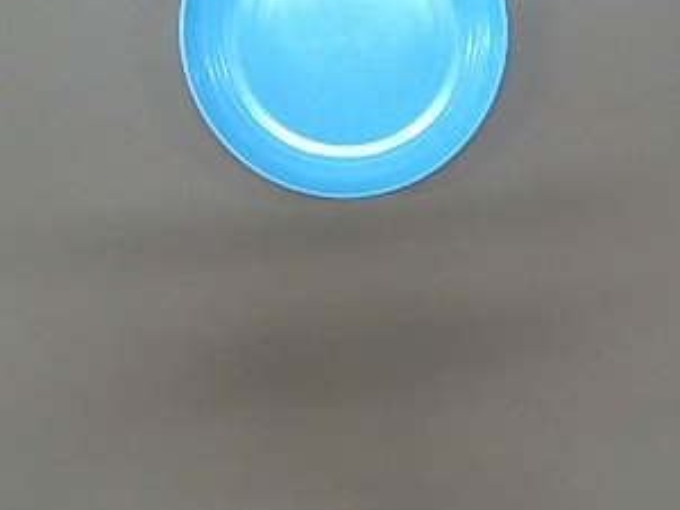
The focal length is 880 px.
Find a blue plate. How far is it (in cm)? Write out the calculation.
Pixel: (343, 14)
Opposite edges: (180, 30), (506, 30)
Apparent span = 506 - 180 = 326 px
Physical span ~ 19.6 cm
Distance from the camera = focal length * physical span / apparent span = 880 * 19.6 / 326 = 52.9 cm
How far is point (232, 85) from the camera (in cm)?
54.5
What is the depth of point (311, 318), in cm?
58.9
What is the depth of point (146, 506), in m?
0.62
